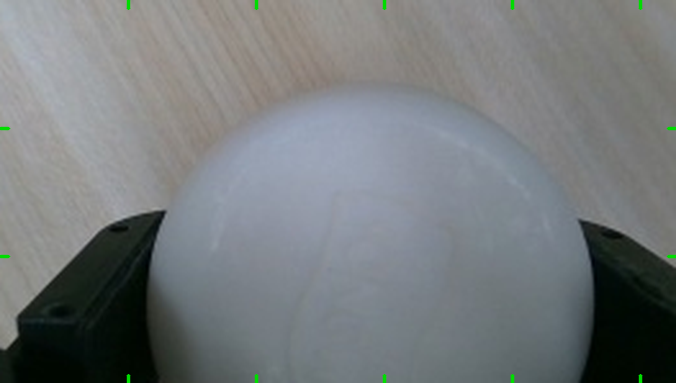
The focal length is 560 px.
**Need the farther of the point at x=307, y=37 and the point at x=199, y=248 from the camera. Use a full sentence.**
Between the point at x=307, y=37 and the point at x=199, y=248, the greater distance from the camera belongs to the point at x=307, y=37.

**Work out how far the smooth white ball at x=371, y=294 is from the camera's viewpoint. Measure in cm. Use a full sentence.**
Seen from the camera, the smooth white ball at x=371, y=294 lies at a depth of 6.9 cm.

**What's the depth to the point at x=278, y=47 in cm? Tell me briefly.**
The point at x=278, y=47 is at a depth of 11.8 cm.

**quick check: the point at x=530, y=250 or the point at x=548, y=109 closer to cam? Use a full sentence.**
Weighing the point at x=530, y=250 against the point at x=548, y=109 for camera distance, the nearer is the point at x=530, y=250.

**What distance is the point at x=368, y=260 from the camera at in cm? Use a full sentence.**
Measured from the camera, the point at x=368, y=260 is 6.9 cm away.

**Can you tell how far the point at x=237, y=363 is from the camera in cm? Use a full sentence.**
The camera is separated from the point at x=237, y=363 by 7.0 cm.

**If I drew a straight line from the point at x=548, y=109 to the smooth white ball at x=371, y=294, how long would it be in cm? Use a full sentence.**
The distance of the point at x=548, y=109 from the smooth white ball at x=371, y=294 is about 7.3 cm.

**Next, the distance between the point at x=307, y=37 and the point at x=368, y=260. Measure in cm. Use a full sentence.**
The estimated distance from the point at x=368, y=260 to the point at x=307, y=37 is 6.5 cm.

